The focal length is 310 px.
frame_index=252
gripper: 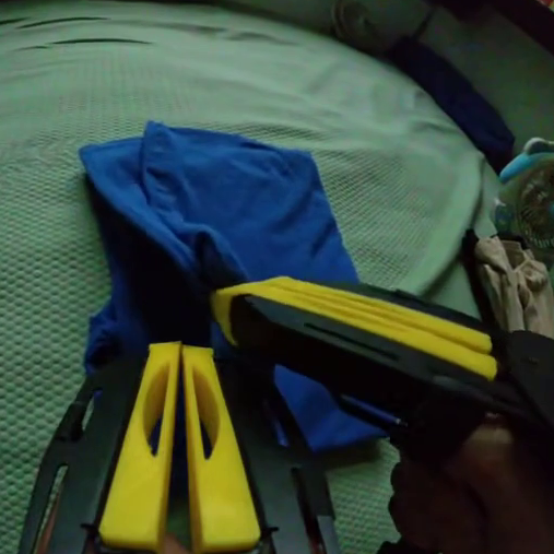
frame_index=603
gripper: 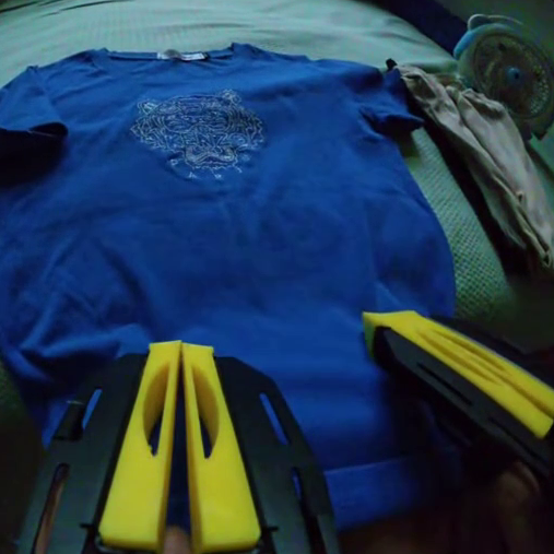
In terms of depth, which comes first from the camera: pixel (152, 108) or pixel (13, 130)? Pixel (13, 130)
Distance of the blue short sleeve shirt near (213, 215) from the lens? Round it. 0.27m
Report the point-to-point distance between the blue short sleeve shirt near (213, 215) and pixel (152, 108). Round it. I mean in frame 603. 0.16m
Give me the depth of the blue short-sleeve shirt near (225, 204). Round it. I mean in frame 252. 0.28m
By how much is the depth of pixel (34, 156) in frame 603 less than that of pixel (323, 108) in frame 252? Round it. 0.30m
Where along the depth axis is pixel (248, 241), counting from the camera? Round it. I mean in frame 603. 0.26m
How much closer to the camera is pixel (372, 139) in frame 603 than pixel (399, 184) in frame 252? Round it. 0.11m
